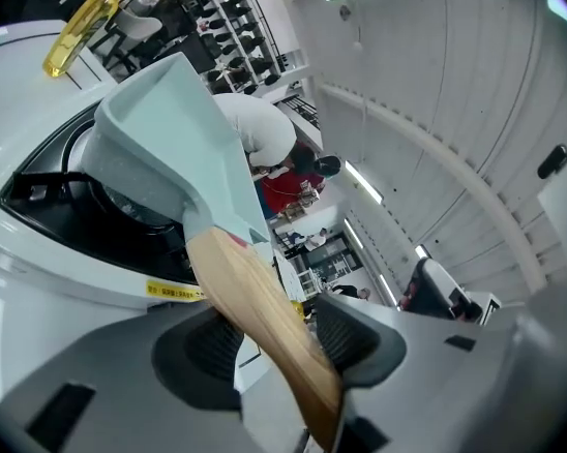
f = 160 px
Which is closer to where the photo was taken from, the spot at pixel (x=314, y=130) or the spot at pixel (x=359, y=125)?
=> the spot at pixel (x=359, y=125)
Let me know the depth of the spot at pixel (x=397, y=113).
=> approximately 161 cm
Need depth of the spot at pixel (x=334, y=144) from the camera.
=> approximately 407 cm
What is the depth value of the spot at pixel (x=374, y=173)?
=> approximately 305 cm
